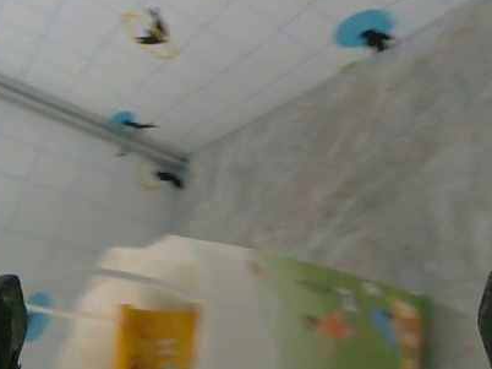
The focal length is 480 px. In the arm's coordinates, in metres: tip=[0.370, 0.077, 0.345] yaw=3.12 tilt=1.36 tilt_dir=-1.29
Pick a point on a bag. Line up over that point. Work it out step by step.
Bag: pixel (251, 319)
Spot straight below the gripper: right of the image
Gap right in the image: about -0.145 m
Gap up in the image: about 0.064 m
Image right, in the arm's axes = (cos(yaw), sin(yaw)) = (cos(3.12), sin(3.12)) = (-1.000, 0.022)
Image up, in the arm's axes = (-sin(yaw), cos(yaw)) = (-0.022, -1.000)
Move = gap right * image right + gap up * image up = -0.145 * (-1.000, 0.022) + 0.064 * (-0.022, -1.000) = (0.144, -0.067) m
Goal = tip + move = (0.370, 0.077) + (0.144, -0.067) = (0.514, 0.010) m
Length of the move = sqrt(0.144^2 + (-0.067)^2) = 0.159 m
Lined up before the move (within 0.02 m)? 0.159 >= 0.02, so no
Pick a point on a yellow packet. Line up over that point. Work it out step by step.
Yellow packet: pixel (153, 356)
Spot straight below the gripper: right of the image
Gap right in the image: about -0.310 m
Gap up in the image: about 0.088 m
Image right, in the arm's axes = (cos(yaw), sin(yaw)) = (cos(3.12), sin(3.12)) = (-1.000, 0.022)
Image up, in the arm's axes = (-sin(yaw), cos(yaw)) = (-0.022, -1.000)
Move = gap right * image right + gap up * image up = -0.310 * (-1.000, 0.022) + 0.088 * (-0.022, -1.000) = (0.308, -0.095) m
Goal = tip + move = (0.370, 0.077) + (0.308, -0.095) = (0.678, -0.018) m
Length of the move = sqrt(0.308^2 + (-0.095)^2) = 0.322 m
Lined up before the move (within 0.02 m)? 0.322 >= 0.02, so no
